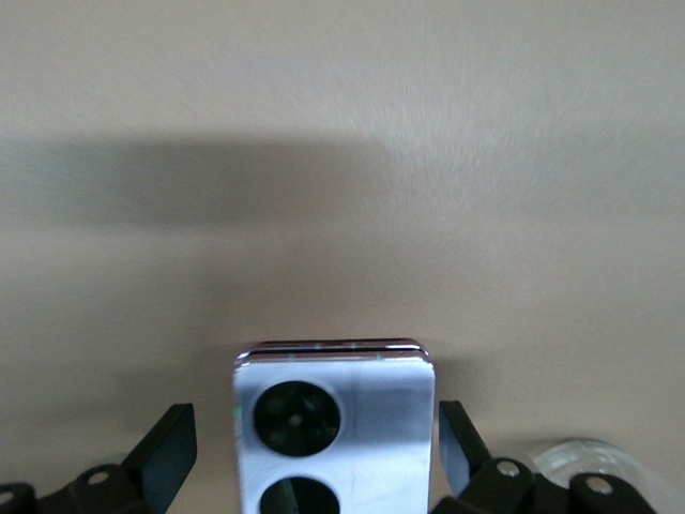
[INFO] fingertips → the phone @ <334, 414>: 0.8 cm
